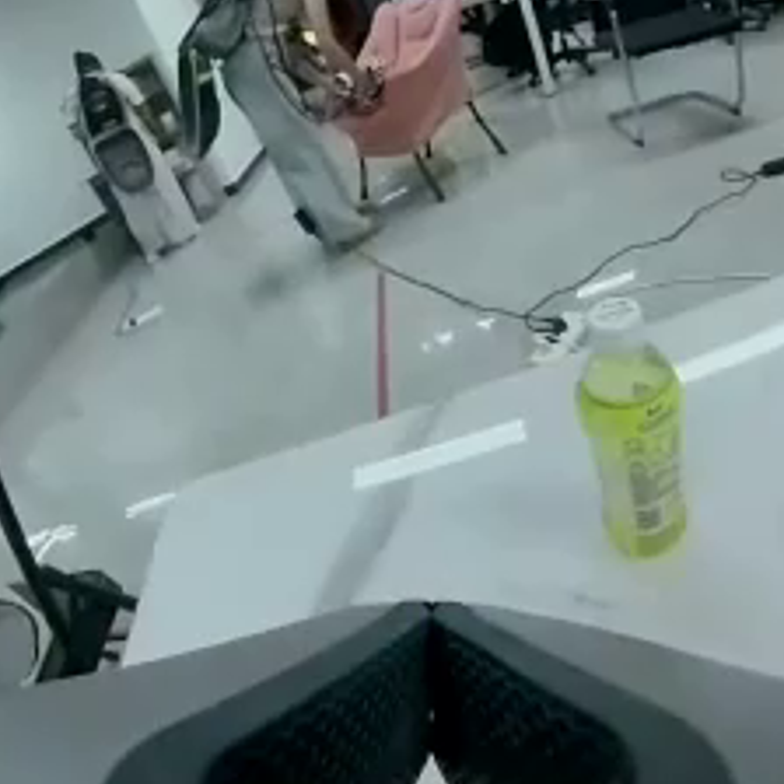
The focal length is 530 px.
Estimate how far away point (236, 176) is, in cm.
414.2
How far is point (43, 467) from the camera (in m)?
1.77
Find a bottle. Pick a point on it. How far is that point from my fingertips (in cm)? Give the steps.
Where the fingertips would meet: at (403, 592), depth ≈ 10.7 cm
Bottle: at (635, 435), depth ≈ 28.9 cm
Forward = object depth - fingertip depth = 28.9 - 10.7 = 18.2 cm
Right of the fingertips ≈ 12.0 cm
Down from the fingertips ≈ 0.0 cm
Distance = sqrt(forward^2 + right^2 + down^2) = sqrt(18.2^2 + 12.0^2 + 0.0^2) = 21.8 cm
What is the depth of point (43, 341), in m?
2.84
